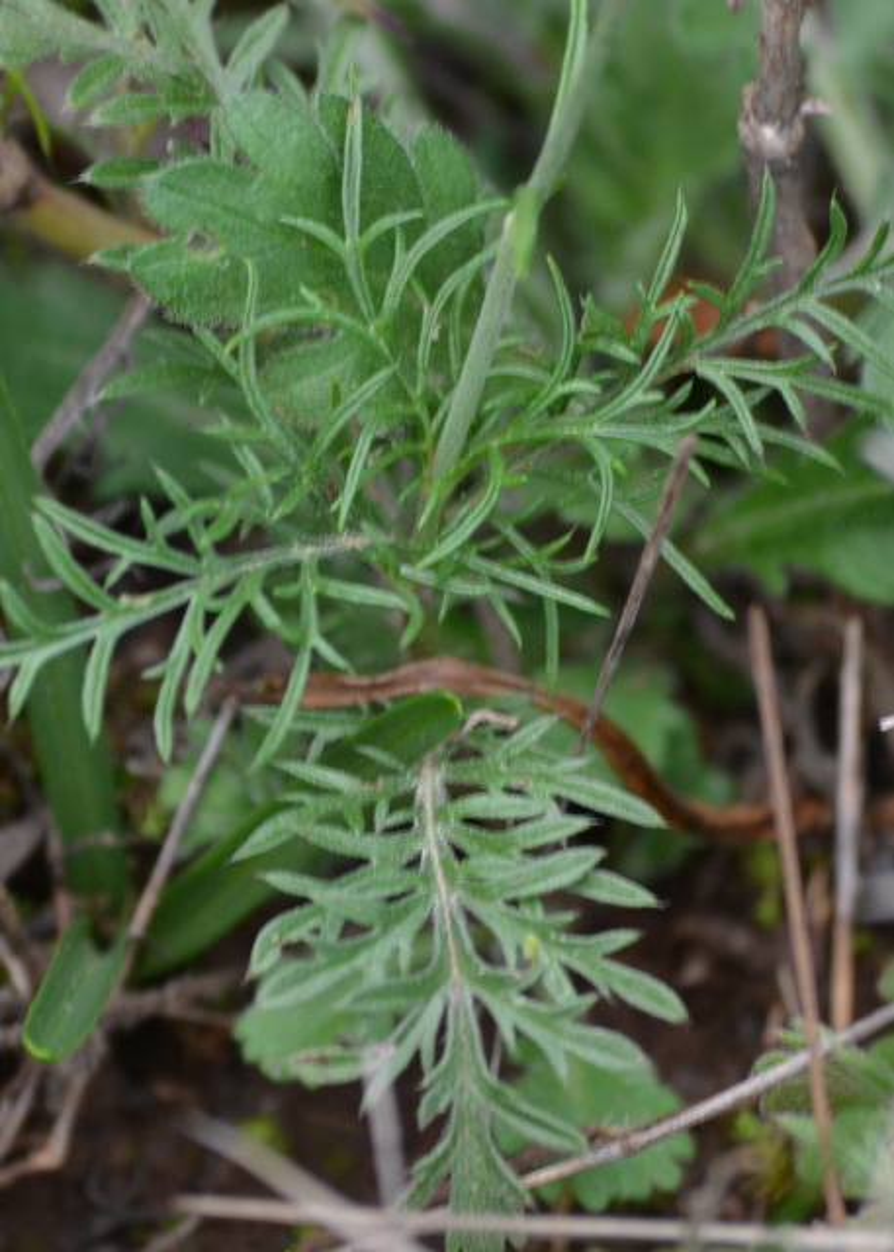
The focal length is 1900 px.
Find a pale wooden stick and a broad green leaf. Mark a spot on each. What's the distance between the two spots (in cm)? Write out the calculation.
Pale wooden stick: pixel (795, 898), depth ≈ 16.7 cm
Broad green leaf: pixel (73, 992), depth ≈ 17.5 cm
Gap in the image plane ≈ 6.6 cm
Depth gap = 17.5 - 16.7 = 0.8 cm
Distance = √(gap in the image plane² + depth gap²) = √(6.6² + 0.8²) = 6.6 cm
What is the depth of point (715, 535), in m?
0.223
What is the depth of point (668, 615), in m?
0.229
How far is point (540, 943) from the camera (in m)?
0.162
